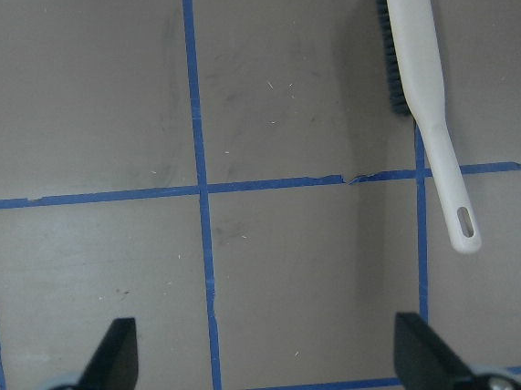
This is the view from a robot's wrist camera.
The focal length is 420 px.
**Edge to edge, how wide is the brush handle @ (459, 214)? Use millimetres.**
23 millimeters.

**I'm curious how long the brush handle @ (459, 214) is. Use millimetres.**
120 millimeters.

